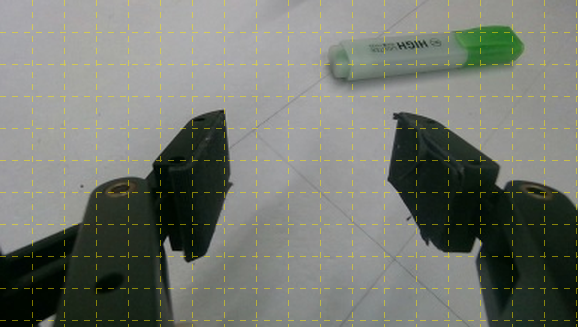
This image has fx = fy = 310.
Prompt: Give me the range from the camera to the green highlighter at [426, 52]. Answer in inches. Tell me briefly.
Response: Around 7.0 inches.

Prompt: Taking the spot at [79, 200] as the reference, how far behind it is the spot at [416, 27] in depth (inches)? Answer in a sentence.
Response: It's 2.8 inches farther away.

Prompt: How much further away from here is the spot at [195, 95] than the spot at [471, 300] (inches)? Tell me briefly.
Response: 1.8 inches, approximately.

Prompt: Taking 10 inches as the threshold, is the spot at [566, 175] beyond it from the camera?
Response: No

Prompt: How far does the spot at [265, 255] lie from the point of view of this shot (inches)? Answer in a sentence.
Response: That's 5.2 inches.

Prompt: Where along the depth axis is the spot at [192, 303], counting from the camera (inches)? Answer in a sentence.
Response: It's roughly 4.8 inches from the lens.

